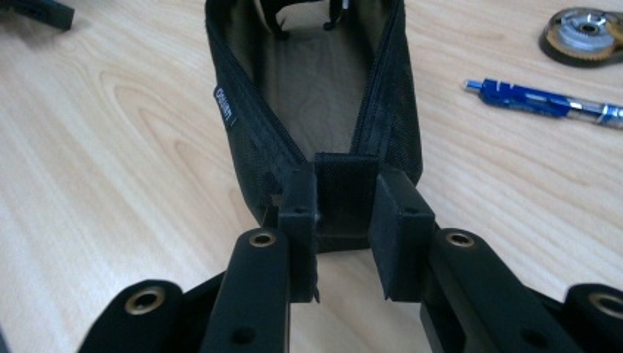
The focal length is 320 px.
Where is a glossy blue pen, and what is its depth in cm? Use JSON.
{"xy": [548, 103], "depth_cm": 19.2}
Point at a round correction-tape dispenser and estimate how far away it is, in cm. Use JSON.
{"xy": [585, 33], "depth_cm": 21.4}
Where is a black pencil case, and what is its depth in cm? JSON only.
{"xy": [316, 96], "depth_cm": 22.2}
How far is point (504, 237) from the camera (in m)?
0.159
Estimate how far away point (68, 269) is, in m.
0.170
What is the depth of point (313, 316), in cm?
14.6
